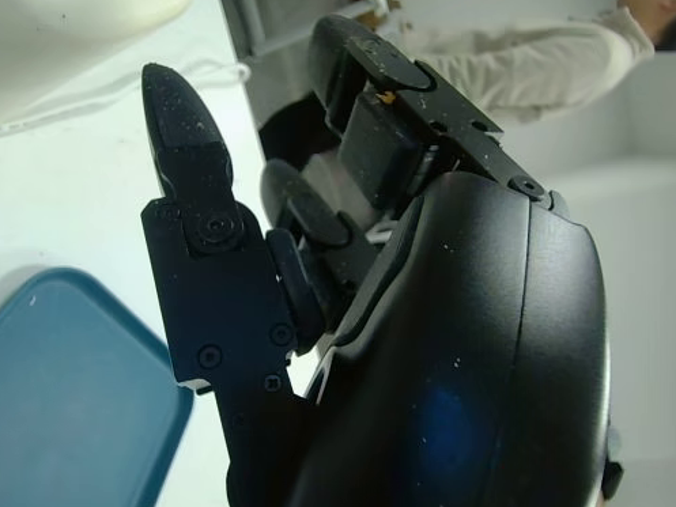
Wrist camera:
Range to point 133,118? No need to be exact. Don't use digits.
Thirty-four centimetres.

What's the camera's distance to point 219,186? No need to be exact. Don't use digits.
Eight centimetres.

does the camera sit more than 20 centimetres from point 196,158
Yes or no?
No.

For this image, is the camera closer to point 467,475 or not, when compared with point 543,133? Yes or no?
Yes.

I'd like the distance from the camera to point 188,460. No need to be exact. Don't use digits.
Thirty-one centimetres.

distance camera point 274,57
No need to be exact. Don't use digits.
Two hundred twenty-nine centimetres.

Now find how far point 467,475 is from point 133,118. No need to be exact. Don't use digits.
Thirty-eight centimetres.

